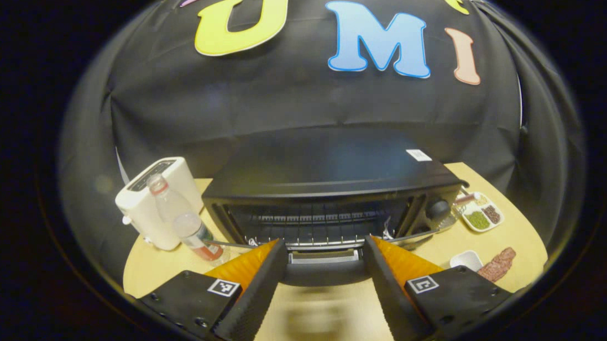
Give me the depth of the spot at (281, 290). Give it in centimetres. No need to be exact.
Depth: 23 cm.
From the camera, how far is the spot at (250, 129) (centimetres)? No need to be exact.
Roughly 50 cm from the viewpoint.
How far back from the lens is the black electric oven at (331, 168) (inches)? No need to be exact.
Close to 9 in.
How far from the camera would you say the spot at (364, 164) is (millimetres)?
It's about 226 mm away.
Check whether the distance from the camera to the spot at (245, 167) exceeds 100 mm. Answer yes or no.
Yes.
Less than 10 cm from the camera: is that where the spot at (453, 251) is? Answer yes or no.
No.
